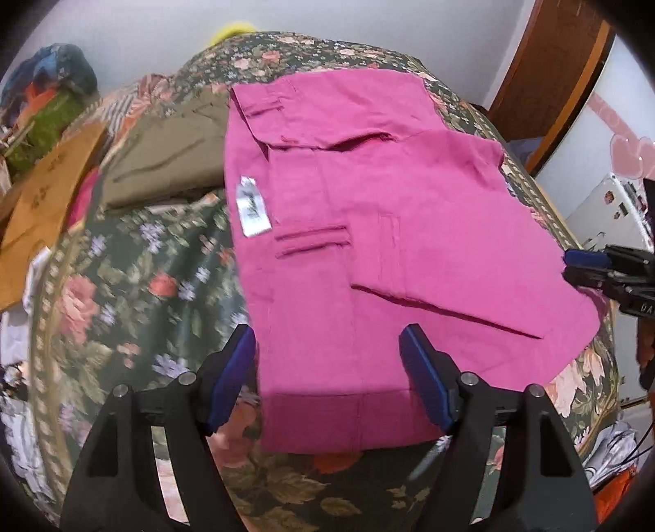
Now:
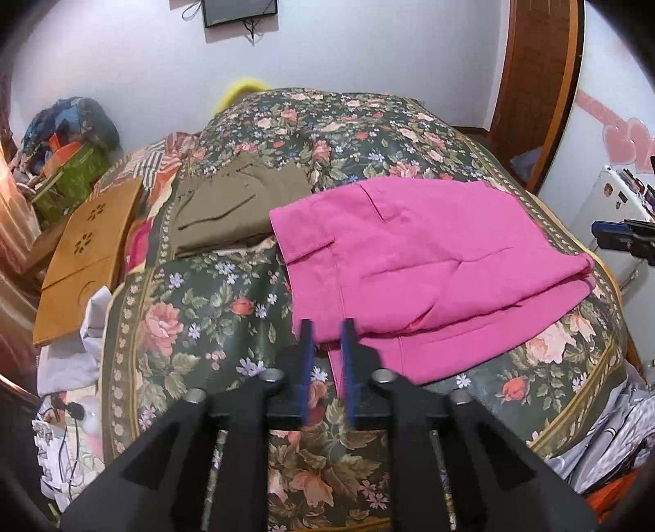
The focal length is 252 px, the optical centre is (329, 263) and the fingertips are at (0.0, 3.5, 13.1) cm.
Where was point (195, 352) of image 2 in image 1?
[107, 343]
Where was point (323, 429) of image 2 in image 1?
[248, 470]
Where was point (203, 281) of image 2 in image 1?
[123, 248]
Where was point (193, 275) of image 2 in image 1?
[116, 239]
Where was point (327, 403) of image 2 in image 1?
[255, 436]
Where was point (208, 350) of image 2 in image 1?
[120, 341]
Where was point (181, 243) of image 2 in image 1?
[110, 198]
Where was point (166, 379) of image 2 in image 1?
[80, 373]
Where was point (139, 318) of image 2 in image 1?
[57, 293]
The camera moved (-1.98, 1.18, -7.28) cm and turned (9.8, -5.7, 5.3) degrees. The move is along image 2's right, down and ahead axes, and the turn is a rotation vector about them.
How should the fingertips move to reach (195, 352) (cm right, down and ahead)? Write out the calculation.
Same point in image 1: (107, 343)
Lens distortion: too large to triangulate
Depth by eye: about 20.0 cm
Right of the camera: about -12.4 cm
Down from the camera: about 8.3 cm
Offset = (right, down, depth) - fingertips = (-12.4, 8.3, 20.0) - (0.0, 3.5, 13.1) = (-12.4, 4.8, 6.9) cm
Between the fingers? no
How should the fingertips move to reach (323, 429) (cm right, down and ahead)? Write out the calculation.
Same point in image 1: (248, 470)
Lens distortion: too large to triangulate
Depth by eye: about 15.2 cm
Right of the camera: about -0.4 cm
Down from the camera: about 11.8 cm
Offset = (right, down, depth) - fingertips = (-0.4, 11.8, 15.2) - (0.0, 3.5, 13.1) = (-0.4, 8.3, 2.1) cm
Between the fingers? no
